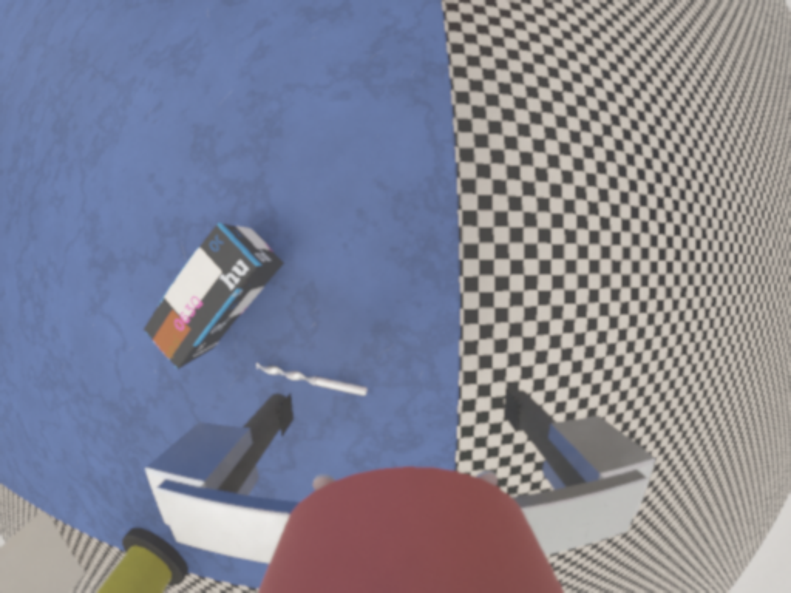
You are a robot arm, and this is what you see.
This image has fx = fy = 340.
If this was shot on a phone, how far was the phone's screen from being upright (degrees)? 83
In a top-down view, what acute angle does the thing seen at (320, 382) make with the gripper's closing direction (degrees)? 13
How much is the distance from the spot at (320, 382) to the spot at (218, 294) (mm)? 96
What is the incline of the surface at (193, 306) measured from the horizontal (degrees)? 0
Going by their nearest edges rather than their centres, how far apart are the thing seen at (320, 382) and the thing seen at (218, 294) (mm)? 33
